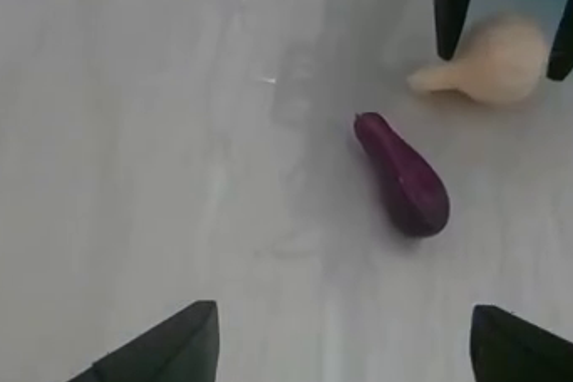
To grasp the eggplant at (409, 183), the gripper must open about 21mm.
Relative to the camera, the eggplant at (409, 183) sits at a depth of 223mm.
The length of the eggplant at (409, 183) is about 56mm.
